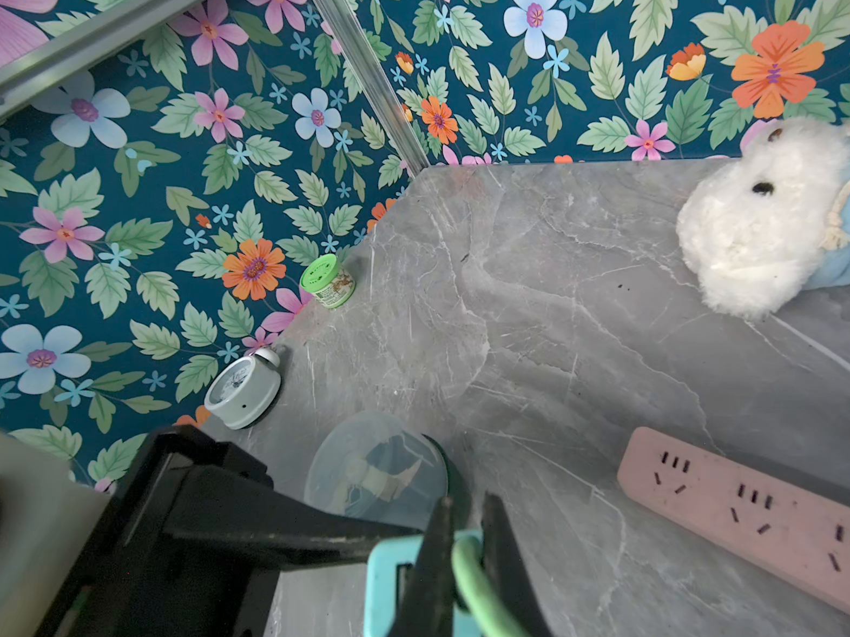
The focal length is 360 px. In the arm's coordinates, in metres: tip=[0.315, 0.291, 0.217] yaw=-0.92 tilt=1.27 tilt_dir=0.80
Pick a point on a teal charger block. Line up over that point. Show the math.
Teal charger block: pixel (393, 558)
Where the gripper would land: (598, 623)
Offset right in the image ≈ -0.019 m
Offset up in the image ≈ -0.007 m (measured in the arm's xy plane; from this camera angle, the point appears above the landing spot)
Image right, in the arm's axes = (cos(yaw), sin(yaw)) = (cos(-0.92), sin(-0.92)) = (0.606, -0.796)
Image up, in the arm's axes = (-sin(yaw), cos(yaw)) = (0.796, 0.606)
Move = offset right × image right + offset up × image up = -0.019 × (0.606, -0.796) + (-0.007) × (0.796, 0.606) = (-0.017, 0.011) m
Goal = tip + move = (0.315, 0.291) + (-0.017, 0.011) = (0.298, 0.302) m
Distance to move = √((-0.017)² + 0.011²) = 0.02025 m
Lined up before the move (within 0.02 m)? 0.02025 ≥ 0.02, so no
